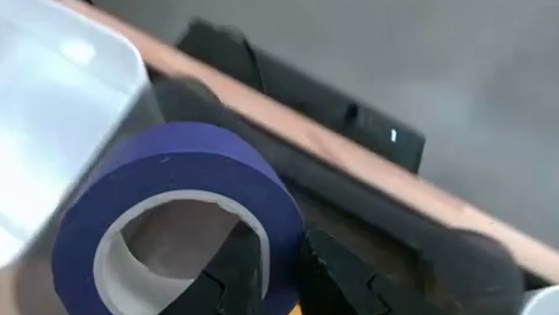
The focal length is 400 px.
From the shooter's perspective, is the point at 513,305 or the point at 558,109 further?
the point at 558,109

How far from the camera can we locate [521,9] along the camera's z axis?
52.17 inches

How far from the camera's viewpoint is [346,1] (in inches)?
51.88

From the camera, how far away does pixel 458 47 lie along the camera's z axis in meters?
1.276

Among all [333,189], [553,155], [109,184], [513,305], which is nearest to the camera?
[109,184]

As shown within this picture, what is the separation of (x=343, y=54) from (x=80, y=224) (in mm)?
1240

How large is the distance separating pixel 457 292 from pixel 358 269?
18.5 cm

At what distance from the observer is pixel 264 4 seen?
1312 mm

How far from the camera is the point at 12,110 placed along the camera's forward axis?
272 mm

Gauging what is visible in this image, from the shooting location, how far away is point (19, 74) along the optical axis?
0.280 m

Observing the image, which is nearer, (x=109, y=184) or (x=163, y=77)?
(x=109, y=184)

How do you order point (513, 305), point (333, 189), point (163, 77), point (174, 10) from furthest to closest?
1. point (174, 10)
2. point (163, 77)
3. point (333, 189)
4. point (513, 305)

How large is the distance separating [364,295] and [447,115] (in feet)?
4.065

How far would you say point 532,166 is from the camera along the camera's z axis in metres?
1.162

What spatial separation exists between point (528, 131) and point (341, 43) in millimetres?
594

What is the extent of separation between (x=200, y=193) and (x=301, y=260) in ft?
0.089

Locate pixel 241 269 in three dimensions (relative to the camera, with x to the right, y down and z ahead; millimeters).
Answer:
(-7, 21, 74)

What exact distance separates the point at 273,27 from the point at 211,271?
1.287 metres

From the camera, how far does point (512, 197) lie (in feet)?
3.719

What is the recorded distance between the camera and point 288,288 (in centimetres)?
9.7

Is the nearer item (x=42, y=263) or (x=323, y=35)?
(x=42, y=263)

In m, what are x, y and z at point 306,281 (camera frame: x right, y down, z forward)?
(0.006, 0.026, 0.085)

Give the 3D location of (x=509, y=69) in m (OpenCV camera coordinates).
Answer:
(0.684, -0.262, 1.256)
